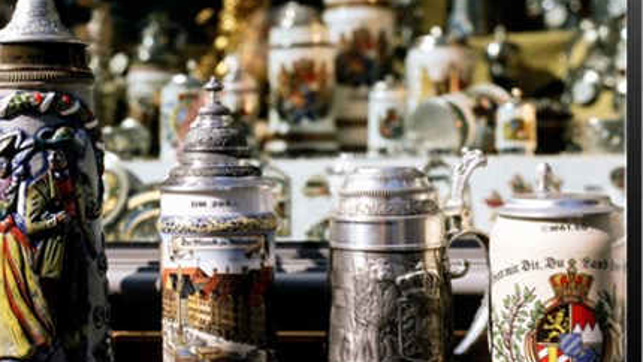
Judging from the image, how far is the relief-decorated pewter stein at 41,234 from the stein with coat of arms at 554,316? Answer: around 325 mm
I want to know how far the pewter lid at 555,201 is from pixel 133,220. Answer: around 419 mm
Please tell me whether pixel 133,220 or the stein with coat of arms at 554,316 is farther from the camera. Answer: pixel 133,220
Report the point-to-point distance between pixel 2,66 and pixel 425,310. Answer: around 309 mm
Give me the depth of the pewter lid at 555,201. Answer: around 942 mm
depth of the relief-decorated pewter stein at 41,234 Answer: around 955 mm
